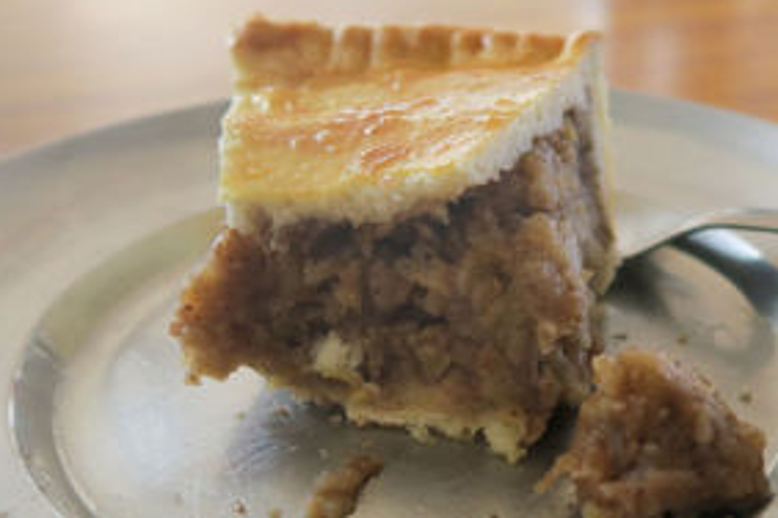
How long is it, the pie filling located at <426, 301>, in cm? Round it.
8 cm
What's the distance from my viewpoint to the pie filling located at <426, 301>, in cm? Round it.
25 cm
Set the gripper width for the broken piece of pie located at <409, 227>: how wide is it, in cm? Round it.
9 cm
